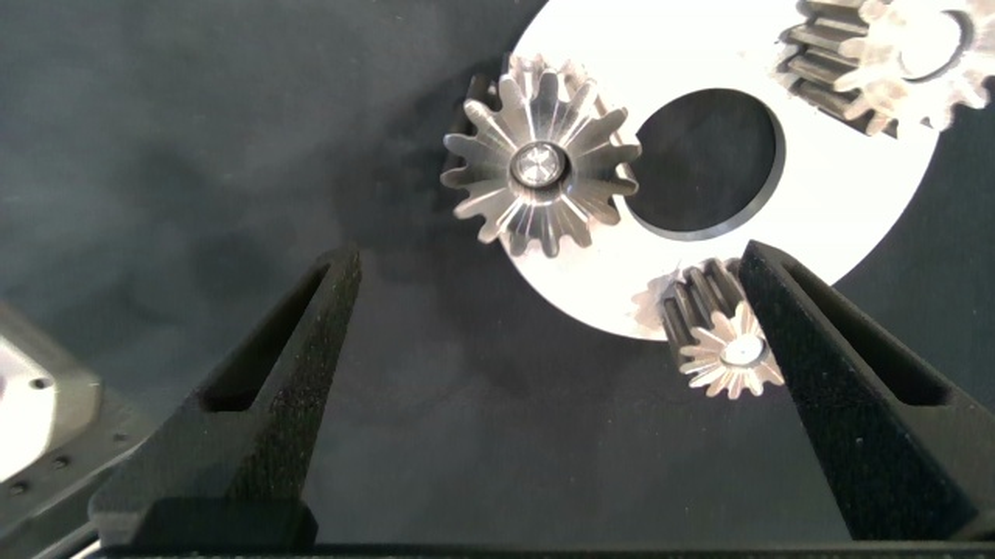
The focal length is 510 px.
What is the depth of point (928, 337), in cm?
19.9
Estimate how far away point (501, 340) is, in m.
0.209
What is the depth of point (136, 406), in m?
0.236
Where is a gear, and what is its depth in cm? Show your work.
Position in the image: (544, 176)
Edge pixels: (485, 218), (601, 102)
Size in pixels = √((601 − 485)² + (218 − 102)²) = 164 px
Real size ≈ 4.1 cm
Depth = focal length × real size / size in pixels = 510 × 4.1 / 164 = 12.8 cm
